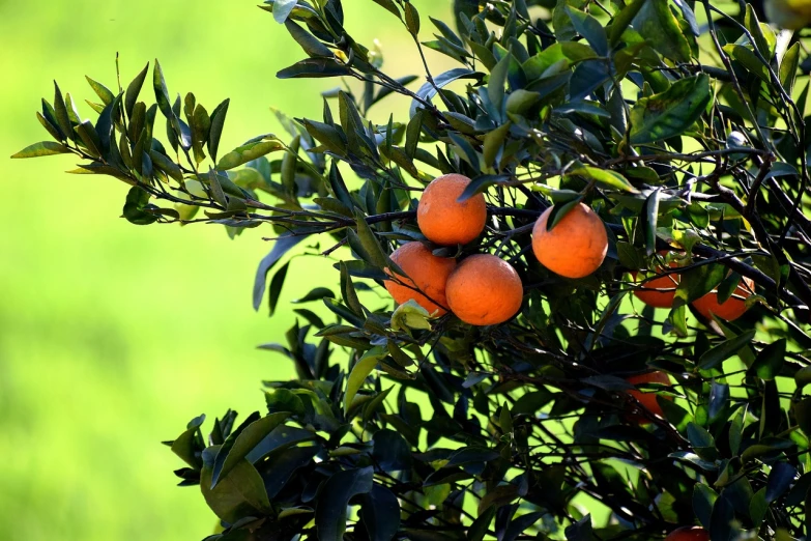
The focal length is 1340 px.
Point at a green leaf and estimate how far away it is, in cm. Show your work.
Pixel: (669, 110)
Edges: (631, 136), (708, 85)
Span in the image = √((708 − 631)² + (136 − 85)²) = 92 px
True span ≈ 8.0 cm
Distance from the camera = focal length × true span ÷ span in the image = 1340 × 8.0 ÷ 92 = 116.5 cm
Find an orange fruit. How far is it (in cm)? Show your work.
Pixel: (484, 290)
Edges: (447, 288), (523, 292)
Span in the image = √((523 − 447)² + (292 − 288)²) = 76 px
True span ≈ 7.1 cm
Distance from the camera = focal length × true span ÷ span in the image = 1340 × 7.1 ÷ 76 = 125.2 cm
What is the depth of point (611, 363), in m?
1.523
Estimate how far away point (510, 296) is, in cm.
127.2
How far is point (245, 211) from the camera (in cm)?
138.4
